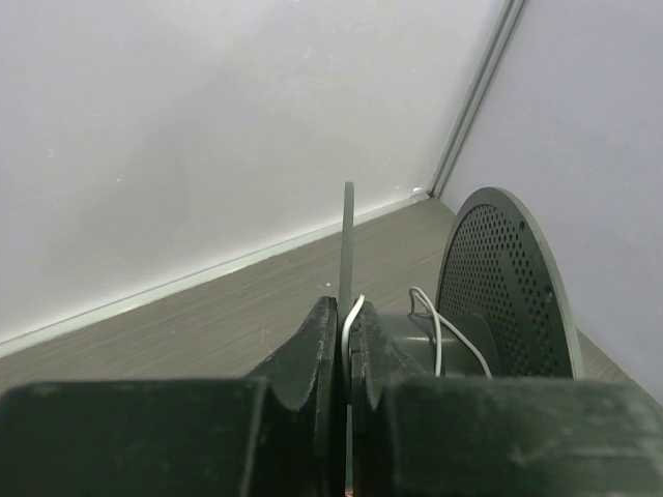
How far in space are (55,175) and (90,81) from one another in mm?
132

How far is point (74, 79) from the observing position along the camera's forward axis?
0.509m

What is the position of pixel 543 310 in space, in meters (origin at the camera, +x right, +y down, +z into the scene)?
(0.068, 0.020, 0.141)

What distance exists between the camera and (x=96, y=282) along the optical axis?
0.721 metres

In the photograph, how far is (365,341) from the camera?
10.0 centimetres

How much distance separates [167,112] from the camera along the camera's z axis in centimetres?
59.7

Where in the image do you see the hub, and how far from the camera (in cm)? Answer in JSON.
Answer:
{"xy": [436, 333], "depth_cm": 18.4}

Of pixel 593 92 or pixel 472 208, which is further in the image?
pixel 593 92

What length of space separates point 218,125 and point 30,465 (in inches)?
26.37

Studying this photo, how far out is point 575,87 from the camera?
773 mm

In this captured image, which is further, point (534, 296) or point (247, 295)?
point (247, 295)

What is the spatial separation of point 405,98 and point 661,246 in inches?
20.42

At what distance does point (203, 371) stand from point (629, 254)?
2.503 feet

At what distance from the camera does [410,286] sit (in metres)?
0.889

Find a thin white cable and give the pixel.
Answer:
[354, 314]

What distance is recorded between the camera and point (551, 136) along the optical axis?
0.838 metres

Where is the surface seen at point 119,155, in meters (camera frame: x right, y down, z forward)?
(-0.280, -0.123, 0.601)

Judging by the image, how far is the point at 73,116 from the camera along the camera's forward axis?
0.536 meters

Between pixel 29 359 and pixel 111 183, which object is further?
pixel 29 359
